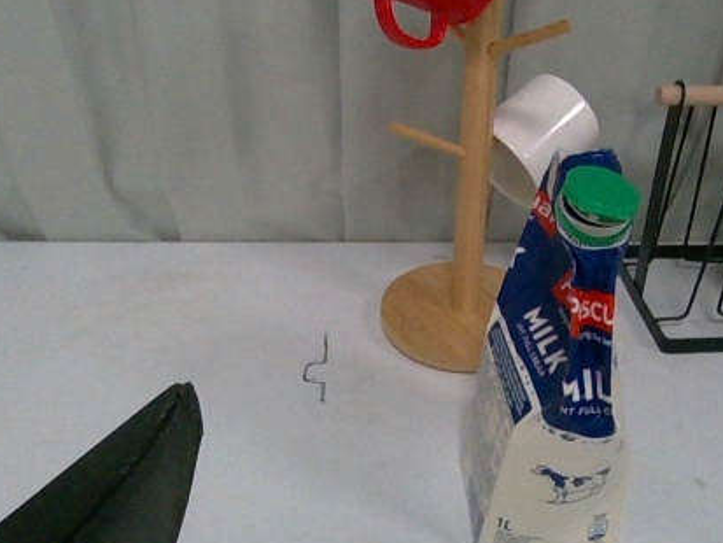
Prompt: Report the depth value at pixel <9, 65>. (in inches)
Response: 20.2 in

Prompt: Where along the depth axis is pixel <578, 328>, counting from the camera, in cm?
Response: 27.2 cm

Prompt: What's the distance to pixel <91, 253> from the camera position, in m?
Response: 0.630 m

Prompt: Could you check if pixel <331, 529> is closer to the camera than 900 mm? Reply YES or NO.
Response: YES

